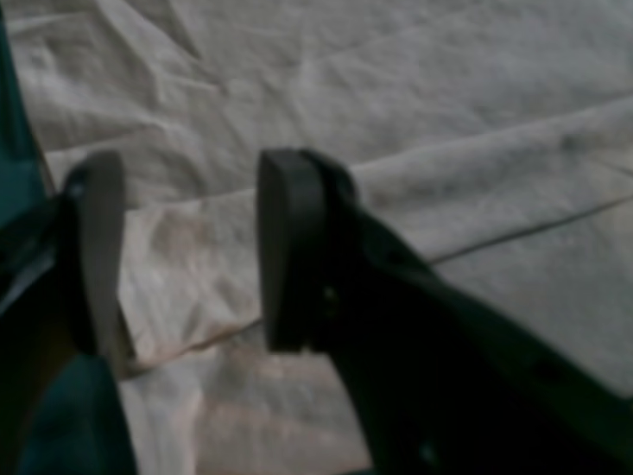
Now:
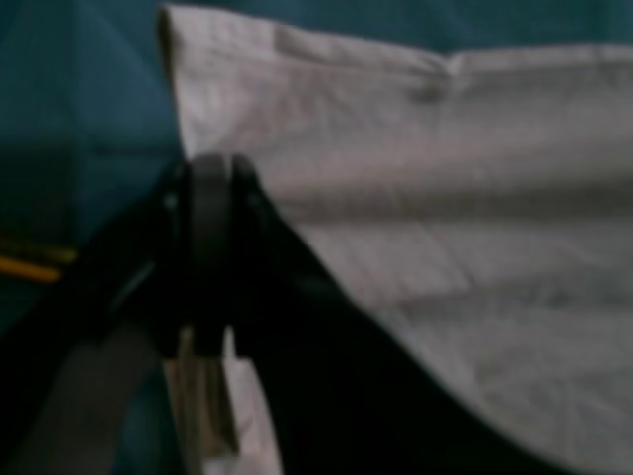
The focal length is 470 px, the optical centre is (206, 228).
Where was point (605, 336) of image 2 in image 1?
[440, 215]
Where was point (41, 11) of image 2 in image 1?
out of view
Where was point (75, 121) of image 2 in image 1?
out of view
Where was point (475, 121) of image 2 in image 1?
[276, 76]
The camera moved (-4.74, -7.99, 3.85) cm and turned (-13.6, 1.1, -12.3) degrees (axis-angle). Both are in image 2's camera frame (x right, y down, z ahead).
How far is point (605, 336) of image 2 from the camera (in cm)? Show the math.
In image 1: (440, 215)
Lens distortion: small
Corrected for the turn = (440, 215) rotated by (13.6, -1.1, 12.3) degrees = (443, 153)
Parallax in y = 153 - 336 = -183 px
Pixels from centre = 153 - 228 = -75 px
Depth = (focal length * move down - pixels from centre * move ahead) / parallax = (470 * (-7.99) - (-75) * 3.85) / (-183) = (-3755.3 - (-288.75)) / (-183) = -3466.55 / (-183) = 18.9 cm
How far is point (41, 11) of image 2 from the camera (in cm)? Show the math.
In image 1: out of view, so can't triangulate
Estimated depth ~ 16.4 cm
